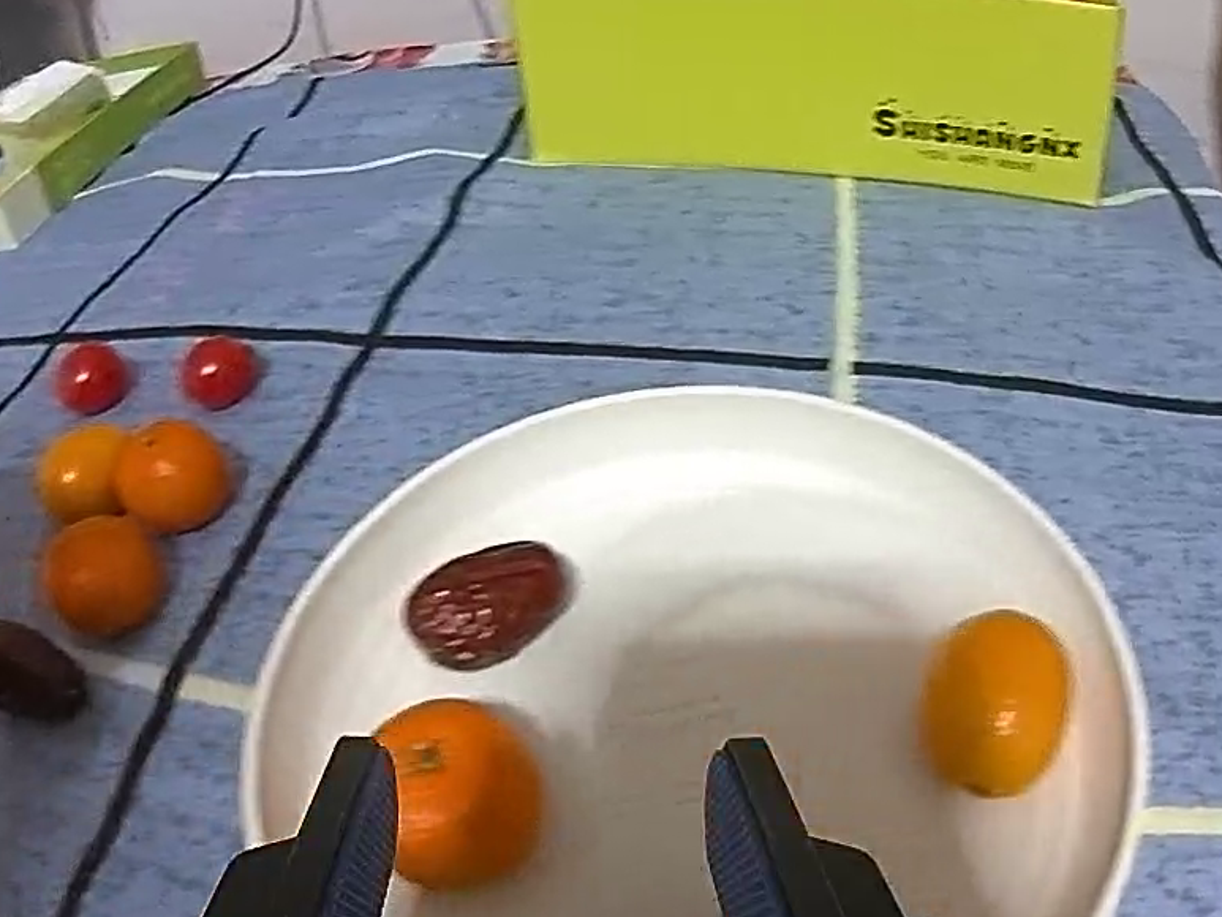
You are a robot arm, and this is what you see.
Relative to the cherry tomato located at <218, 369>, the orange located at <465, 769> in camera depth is closer.
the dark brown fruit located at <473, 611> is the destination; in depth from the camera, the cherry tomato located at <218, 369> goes closer
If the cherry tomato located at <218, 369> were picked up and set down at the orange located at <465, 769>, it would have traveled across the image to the right.
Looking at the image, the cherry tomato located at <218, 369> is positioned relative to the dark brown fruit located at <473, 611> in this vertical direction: up.
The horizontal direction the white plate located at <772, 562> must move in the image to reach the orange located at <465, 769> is left.
